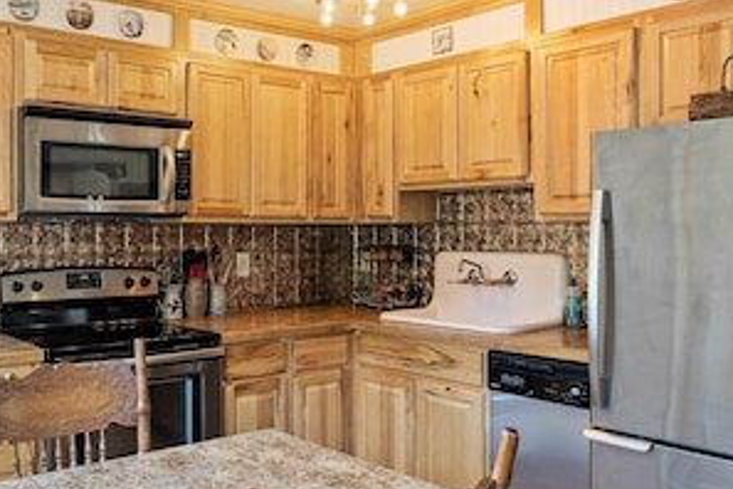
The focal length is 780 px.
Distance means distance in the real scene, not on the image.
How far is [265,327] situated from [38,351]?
111 centimetres

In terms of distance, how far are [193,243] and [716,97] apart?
2.42 meters

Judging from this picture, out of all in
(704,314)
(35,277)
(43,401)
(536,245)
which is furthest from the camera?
(536,245)

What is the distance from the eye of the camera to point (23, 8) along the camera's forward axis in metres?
3.08

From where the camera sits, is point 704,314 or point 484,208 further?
point 484,208

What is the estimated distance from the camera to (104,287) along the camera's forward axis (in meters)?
3.51

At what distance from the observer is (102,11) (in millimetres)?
3347

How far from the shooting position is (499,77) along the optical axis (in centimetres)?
366

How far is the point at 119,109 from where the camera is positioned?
332 centimetres

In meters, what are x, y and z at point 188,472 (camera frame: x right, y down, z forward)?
(-0.38, 0.49, 1.62)

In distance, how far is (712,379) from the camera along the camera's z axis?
2.44m

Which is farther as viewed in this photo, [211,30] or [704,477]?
[211,30]

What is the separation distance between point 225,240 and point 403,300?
1020 millimetres

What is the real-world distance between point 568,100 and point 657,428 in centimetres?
146

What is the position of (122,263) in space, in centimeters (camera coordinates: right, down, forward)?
(-119, 9, 364)

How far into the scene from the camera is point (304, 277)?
4.51 meters

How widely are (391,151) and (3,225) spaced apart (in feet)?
6.47

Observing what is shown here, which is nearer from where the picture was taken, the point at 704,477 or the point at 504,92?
the point at 704,477

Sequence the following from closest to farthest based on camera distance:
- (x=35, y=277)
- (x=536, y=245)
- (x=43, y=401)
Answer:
(x=43, y=401), (x=35, y=277), (x=536, y=245)

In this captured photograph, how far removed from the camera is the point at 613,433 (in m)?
2.67

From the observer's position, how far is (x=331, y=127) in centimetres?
421

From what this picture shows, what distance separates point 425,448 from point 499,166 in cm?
130

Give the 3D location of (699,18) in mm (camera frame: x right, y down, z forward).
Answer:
(1189, -825, 3065)
